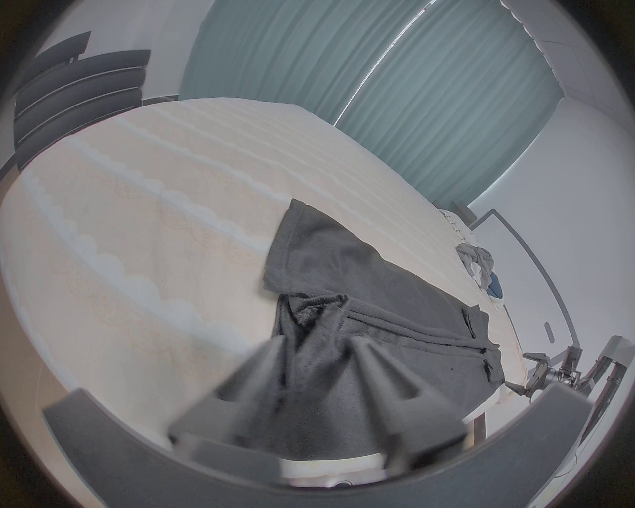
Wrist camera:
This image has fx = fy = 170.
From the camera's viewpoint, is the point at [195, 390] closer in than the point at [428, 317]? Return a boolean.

true

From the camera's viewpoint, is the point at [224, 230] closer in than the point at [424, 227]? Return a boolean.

true

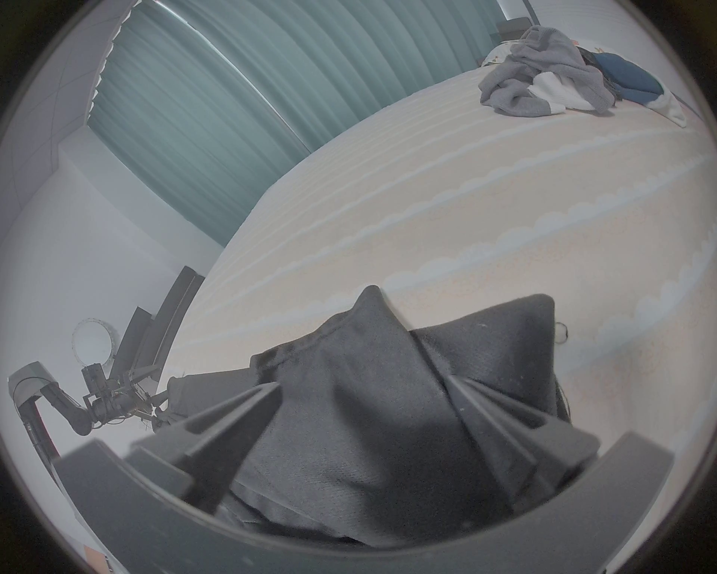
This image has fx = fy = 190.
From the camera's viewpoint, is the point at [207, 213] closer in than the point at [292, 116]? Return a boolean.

false

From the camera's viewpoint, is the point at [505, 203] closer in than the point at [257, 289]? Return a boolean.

true

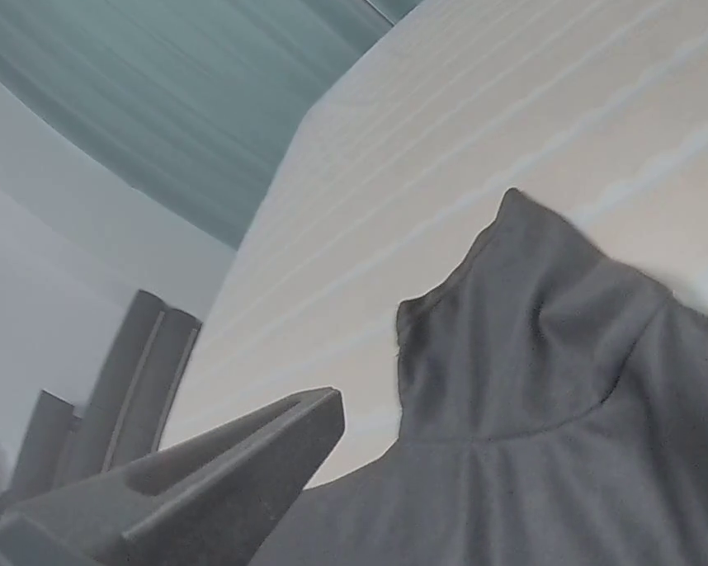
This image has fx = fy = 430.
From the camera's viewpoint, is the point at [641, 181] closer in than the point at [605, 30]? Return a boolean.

true

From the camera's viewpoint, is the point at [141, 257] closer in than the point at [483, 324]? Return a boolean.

false

